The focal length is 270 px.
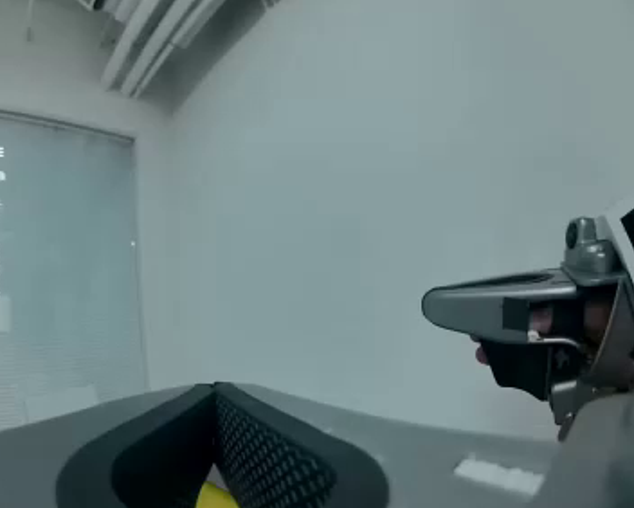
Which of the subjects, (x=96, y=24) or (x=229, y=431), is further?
(x=96, y=24)

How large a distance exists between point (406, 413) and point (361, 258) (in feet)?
1.700

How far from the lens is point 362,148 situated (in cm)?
96.9

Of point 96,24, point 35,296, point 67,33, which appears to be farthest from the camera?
point 96,24

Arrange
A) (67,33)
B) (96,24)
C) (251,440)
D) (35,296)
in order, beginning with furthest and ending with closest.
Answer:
(96,24) > (67,33) > (35,296) > (251,440)

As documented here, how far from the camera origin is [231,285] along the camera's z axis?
1.307 m

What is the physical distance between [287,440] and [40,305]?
5.277 ft

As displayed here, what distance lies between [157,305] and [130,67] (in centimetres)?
176.3

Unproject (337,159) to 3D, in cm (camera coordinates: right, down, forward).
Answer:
(8.8, -35.1, 102.2)

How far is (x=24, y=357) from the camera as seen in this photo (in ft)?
2.523

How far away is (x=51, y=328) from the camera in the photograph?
91.7 centimetres

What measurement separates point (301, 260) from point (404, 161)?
51.8cm

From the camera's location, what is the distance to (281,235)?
1.160 metres

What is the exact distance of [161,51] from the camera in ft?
4.257

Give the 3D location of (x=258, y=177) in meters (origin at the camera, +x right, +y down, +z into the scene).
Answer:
(-0.263, -0.366, 1.243)

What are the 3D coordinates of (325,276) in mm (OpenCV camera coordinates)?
(31, 83, 1041)

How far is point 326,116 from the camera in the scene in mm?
1045

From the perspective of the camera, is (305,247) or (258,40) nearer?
(305,247)

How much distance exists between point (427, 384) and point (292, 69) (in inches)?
52.88

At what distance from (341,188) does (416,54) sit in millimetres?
538

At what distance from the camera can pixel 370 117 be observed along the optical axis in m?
0.949

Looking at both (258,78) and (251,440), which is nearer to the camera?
(251,440)

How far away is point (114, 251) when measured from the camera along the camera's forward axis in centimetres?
129.6
